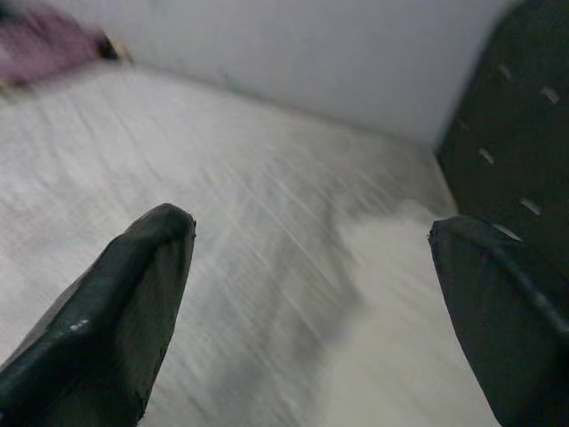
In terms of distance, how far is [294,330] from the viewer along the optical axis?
1.816 feet

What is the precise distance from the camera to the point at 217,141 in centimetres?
101.9

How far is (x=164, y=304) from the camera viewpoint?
0.080 metres

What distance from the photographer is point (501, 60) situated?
958 millimetres

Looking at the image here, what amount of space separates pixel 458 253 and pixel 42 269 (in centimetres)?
61.4

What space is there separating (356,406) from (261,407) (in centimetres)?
14.1

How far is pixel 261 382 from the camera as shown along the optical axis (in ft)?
1.551

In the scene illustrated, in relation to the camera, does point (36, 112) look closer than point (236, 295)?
No

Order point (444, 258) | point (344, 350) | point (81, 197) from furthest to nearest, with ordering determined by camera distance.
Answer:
1. point (81, 197)
2. point (344, 350)
3. point (444, 258)

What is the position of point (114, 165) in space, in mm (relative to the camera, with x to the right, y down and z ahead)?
(-382, -99, 815)

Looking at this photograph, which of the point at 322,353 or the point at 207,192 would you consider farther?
the point at 207,192

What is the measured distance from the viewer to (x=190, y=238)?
9.9 centimetres

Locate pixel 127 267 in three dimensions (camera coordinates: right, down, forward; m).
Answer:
(-0.028, 0.010, 0.065)

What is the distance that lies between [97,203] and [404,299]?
1.893 feet

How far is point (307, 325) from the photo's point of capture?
22.33 inches

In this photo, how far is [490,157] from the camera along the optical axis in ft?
2.848

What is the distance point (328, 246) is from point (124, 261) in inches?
26.96

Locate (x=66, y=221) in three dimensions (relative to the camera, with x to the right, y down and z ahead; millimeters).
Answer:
(-382, 21, 636)

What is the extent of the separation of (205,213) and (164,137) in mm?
348

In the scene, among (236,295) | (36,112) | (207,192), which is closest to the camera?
(236,295)

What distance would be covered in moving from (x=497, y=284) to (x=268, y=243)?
2.106 feet

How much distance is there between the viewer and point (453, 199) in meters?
1.000

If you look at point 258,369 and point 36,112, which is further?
point 36,112
